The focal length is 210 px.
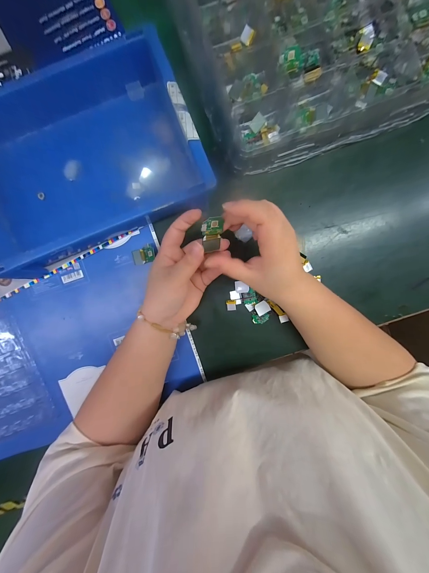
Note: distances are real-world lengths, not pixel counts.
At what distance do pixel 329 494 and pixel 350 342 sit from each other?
0.167 m

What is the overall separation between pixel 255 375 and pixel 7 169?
45.6 centimetres

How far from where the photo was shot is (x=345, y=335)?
271 millimetres

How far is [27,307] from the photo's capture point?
321mm

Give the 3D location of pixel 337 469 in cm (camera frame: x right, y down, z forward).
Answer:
(9.7, 14.4, 16.5)

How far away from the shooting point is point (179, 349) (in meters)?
0.328

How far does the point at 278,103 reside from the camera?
0.893 feet

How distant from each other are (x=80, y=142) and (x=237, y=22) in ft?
0.840

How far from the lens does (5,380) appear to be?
325mm

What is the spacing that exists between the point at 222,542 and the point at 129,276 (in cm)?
29.2

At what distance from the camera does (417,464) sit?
0.587 feet

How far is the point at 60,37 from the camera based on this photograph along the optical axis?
31.8 cm

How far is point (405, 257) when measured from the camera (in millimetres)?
331

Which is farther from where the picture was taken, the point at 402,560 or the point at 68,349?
the point at 68,349

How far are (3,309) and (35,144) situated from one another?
0.248m

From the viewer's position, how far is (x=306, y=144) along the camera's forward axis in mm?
269

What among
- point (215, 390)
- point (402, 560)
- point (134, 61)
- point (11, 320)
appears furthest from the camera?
point (11, 320)

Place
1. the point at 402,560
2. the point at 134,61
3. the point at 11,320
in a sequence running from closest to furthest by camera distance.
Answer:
1. the point at 402,560
2. the point at 134,61
3. the point at 11,320

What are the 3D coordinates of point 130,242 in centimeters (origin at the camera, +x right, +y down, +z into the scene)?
(-12.5, -6.6, 31.5)

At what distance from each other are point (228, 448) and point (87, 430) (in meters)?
0.188

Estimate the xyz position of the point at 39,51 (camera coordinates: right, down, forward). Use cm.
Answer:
(-26.7, -35.6, 32.0)

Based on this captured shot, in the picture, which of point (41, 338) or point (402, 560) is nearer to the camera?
point (402, 560)

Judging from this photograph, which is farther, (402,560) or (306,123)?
(306,123)
